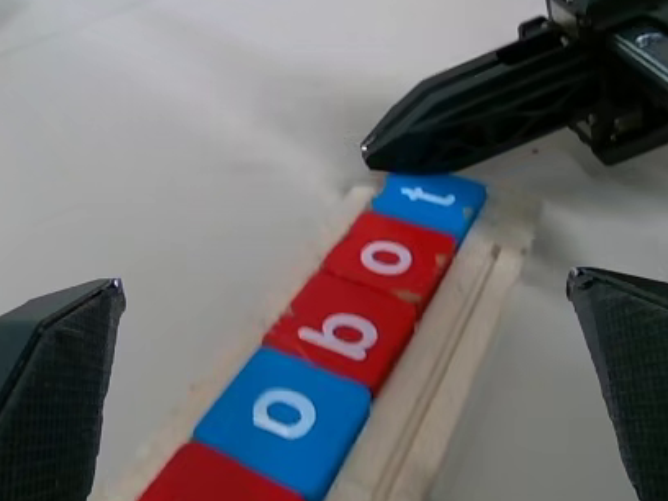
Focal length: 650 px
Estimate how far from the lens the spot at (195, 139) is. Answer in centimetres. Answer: 25.3 cm.
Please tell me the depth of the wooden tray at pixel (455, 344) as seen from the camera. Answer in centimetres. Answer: 17.0 cm.
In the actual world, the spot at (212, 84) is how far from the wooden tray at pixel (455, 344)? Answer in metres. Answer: 0.179 m.
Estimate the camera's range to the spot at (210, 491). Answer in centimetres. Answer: 12.5 cm.
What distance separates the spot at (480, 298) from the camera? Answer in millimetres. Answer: 183 mm.
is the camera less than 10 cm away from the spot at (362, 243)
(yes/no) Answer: No.
